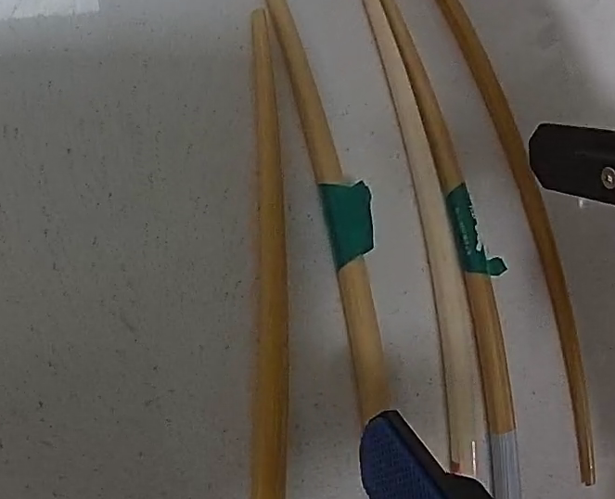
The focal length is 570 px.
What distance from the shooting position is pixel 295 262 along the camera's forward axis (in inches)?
5.80

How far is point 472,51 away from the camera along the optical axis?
19.5cm

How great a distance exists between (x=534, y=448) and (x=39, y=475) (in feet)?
0.479

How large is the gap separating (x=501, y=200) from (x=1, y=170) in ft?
0.494

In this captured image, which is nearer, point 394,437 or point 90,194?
point 394,437

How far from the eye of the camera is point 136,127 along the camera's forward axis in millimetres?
139

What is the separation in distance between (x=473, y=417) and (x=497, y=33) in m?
0.142

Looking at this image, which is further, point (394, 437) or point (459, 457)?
point (459, 457)

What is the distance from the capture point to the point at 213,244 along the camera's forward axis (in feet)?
0.458

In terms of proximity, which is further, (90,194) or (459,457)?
(459,457)

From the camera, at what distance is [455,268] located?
16.6 centimetres

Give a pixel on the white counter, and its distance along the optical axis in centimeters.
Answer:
(42,216), 12.4 centimeters

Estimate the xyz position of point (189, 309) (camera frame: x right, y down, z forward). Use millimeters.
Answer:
(-28, 14, 133)

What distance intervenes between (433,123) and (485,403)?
85mm

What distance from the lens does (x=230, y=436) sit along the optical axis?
13.0 cm

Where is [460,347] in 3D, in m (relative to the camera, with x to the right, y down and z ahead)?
(0.045, 0.027, 0.160)

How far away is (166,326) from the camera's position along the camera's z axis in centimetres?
13.0

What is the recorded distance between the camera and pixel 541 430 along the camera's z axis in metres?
0.169
